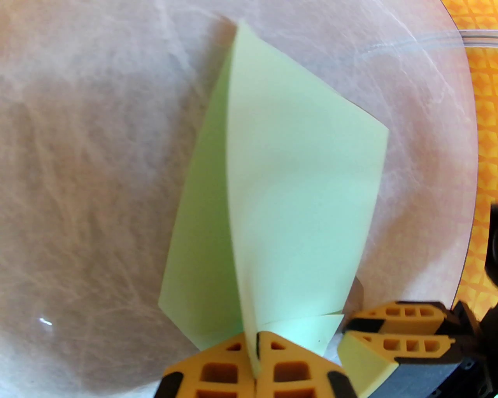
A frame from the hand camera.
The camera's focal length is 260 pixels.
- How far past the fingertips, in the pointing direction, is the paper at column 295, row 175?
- Roughly 2.9 cm
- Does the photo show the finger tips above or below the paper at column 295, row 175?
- Below
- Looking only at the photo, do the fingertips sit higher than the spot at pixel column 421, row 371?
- Yes
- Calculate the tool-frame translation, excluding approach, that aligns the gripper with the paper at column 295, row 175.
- 2.4 cm to the right; 5.0 cm up
